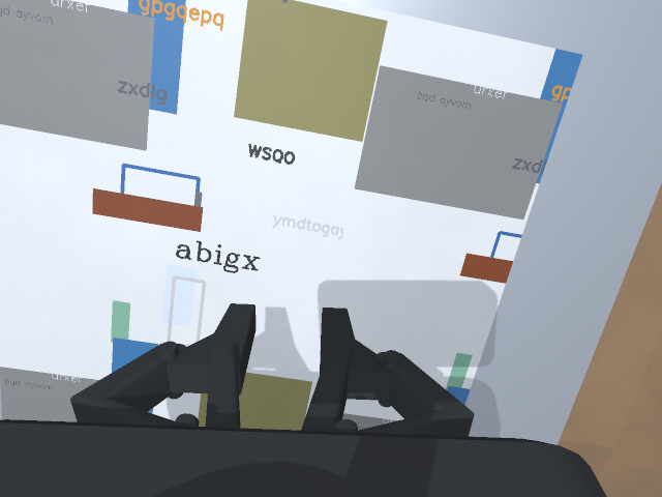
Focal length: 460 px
**Tell me how far into the scene pixel column 113, row 322 sits, measured from the camera. In centimeters, please. Return JSON.**
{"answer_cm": 19.7}

**From the camera, how far is pixel column 30, row 39 in centimeters? Return JSON.**
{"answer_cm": 16.1}

**In the actual world, pixel column 82, row 269 is how far from pixel column 30, row 39 in centimeters? Return JSON.**
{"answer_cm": 8.6}

**Camera-to-pixel column 253, row 195 range in centimeters? Return JSON.**
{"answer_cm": 18.1}

